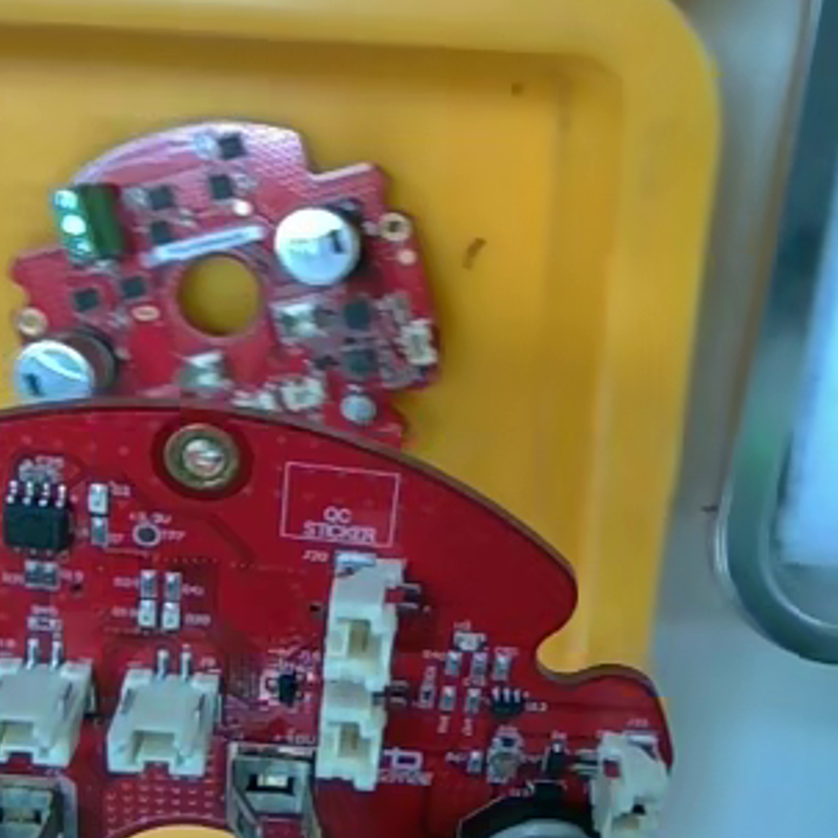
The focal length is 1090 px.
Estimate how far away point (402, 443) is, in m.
0.252
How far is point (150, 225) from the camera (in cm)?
23.7
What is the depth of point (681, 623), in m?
0.296
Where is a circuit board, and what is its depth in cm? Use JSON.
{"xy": [344, 300], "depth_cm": 24.3}
